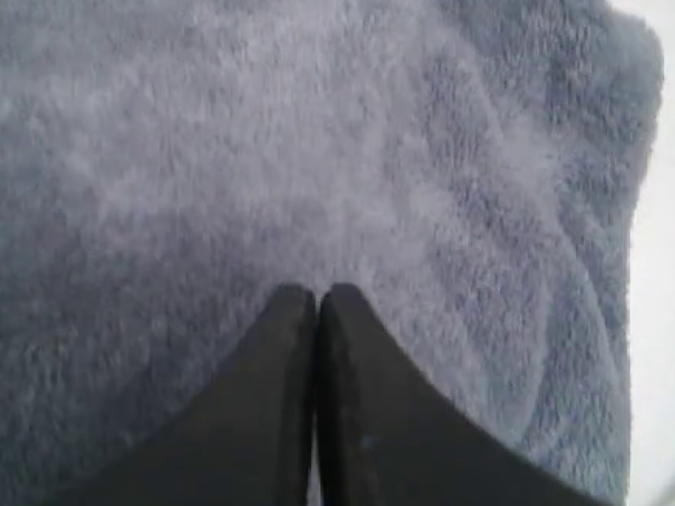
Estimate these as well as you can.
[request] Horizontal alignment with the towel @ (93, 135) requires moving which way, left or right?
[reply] left
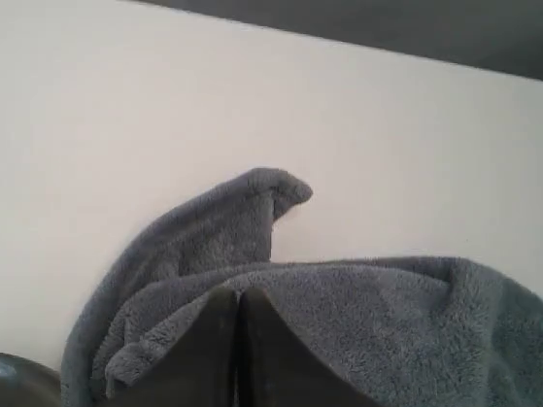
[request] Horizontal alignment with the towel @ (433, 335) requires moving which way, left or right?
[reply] right
